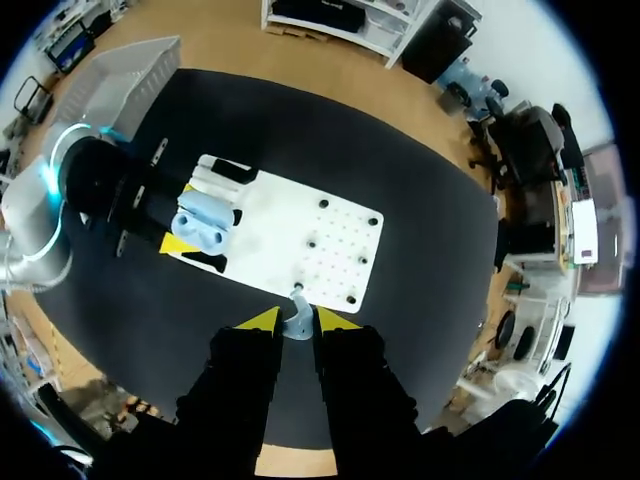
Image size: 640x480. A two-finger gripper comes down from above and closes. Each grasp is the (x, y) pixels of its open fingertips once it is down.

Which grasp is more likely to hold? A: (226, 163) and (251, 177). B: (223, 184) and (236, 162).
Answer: B

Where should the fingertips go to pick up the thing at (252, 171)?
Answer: [[230, 188], [241, 162]]

